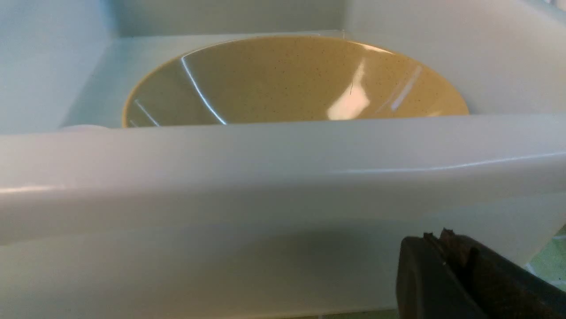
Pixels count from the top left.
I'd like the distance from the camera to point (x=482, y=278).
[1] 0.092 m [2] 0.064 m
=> 1
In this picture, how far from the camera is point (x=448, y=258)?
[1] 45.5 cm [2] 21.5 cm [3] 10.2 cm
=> 3
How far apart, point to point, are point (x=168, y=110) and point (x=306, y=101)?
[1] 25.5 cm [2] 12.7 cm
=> 2
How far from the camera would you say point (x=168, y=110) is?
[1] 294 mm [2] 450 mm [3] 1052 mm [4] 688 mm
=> 1
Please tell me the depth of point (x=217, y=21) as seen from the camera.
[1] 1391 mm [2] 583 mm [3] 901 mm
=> 2
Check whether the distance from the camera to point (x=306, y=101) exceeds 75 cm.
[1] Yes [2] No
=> 2
